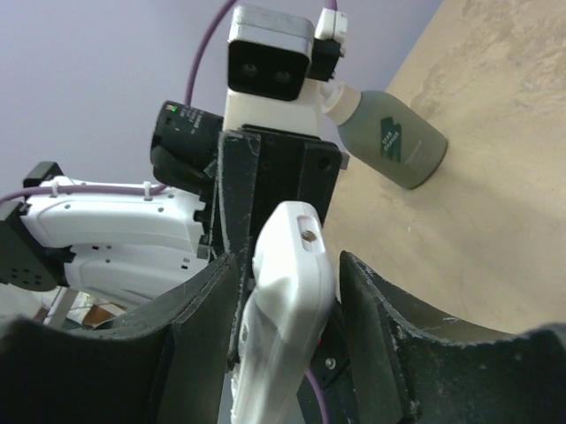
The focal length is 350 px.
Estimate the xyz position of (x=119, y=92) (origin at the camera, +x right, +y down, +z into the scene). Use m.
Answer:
(-0.290, -0.214, 0.588)

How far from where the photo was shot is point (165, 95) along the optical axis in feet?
1.988

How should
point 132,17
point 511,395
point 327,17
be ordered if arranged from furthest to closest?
point 132,17
point 327,17
point 511,395

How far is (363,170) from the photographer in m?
0.601

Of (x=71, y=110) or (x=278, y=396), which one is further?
(x=71, y=110)

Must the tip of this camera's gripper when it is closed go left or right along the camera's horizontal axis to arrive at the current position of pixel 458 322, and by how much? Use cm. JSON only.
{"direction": "right", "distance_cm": 3.9}

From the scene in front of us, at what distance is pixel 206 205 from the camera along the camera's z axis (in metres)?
0.324

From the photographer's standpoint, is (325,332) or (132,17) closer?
(325,332)

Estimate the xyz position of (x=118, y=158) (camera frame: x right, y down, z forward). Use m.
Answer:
(-0.311, -0.107, 0.629)

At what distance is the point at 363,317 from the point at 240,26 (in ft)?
0.464

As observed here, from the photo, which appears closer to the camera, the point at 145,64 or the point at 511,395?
the point at 511,395

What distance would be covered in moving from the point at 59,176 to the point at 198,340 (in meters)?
0.361

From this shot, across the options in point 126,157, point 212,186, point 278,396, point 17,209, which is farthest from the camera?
point 126,157

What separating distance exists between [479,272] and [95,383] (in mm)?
358

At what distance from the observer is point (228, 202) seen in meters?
0.184

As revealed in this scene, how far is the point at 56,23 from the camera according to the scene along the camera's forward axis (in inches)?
20.98

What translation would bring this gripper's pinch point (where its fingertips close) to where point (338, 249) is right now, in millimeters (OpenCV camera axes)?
(79, 34, 412)

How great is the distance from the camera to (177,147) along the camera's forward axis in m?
0.264

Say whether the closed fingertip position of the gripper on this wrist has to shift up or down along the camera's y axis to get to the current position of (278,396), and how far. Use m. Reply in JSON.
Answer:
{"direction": "down", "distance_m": 0.049}

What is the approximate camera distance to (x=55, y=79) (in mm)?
561

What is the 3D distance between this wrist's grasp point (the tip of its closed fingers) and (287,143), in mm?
76

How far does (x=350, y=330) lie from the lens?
117 mm

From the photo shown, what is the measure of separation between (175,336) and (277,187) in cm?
14.3

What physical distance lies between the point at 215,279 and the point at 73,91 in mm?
619

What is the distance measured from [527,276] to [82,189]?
1.376 ft

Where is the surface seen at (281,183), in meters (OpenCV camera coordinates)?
(-0.005, -0.020, 0.204)

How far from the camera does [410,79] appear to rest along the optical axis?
59.9cm
